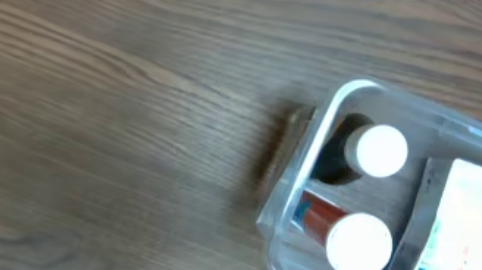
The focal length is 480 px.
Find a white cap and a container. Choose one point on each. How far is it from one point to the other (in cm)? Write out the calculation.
White cap: pixel (357, 245), depth ≈ 24.7 cm
Container: pixel (400, 109), depth ≈ 29.7 cm
Offset in the image plane ≈ 9.1 cm
Depth offset = 29.7 - 24.7 = 5.0 cm
Distance = sqrt(offset in the image plane^2 + depth offset^2) = sqrt(9.1^2 + 5.0^2) = 10.4 cm
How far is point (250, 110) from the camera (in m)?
0.377
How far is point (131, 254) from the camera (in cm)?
38.4
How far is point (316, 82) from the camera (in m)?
0.378
